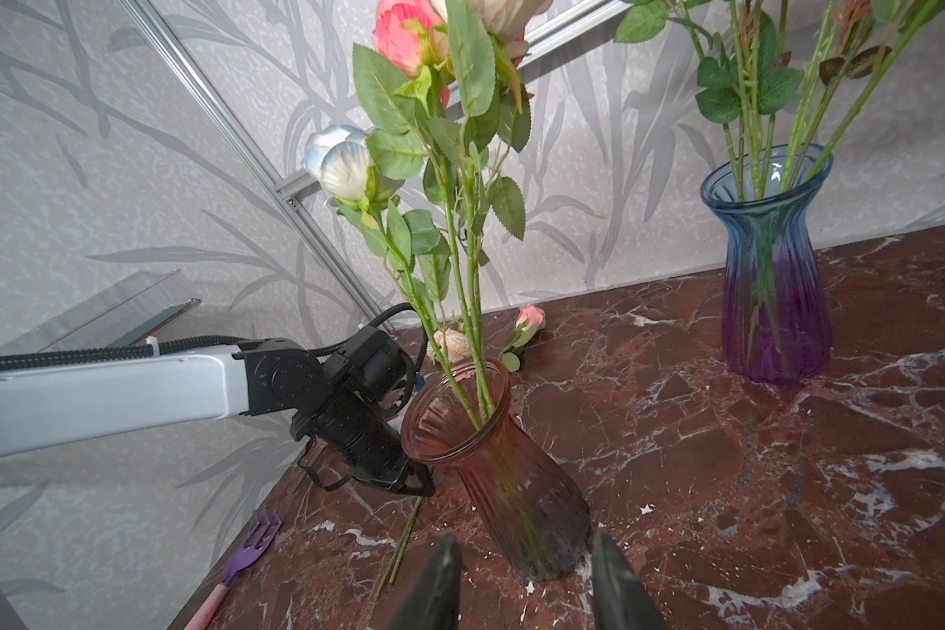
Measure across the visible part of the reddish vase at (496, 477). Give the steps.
Real size ≈ 22.1 cm
Edge pixels: (435, 377), (558, 578)
Apparent size = sqrt((558 - 435)^2 + (578 - 377)^2) = 236 px
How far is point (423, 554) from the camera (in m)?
0.475
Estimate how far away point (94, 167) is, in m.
0.613
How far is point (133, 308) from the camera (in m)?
0.565
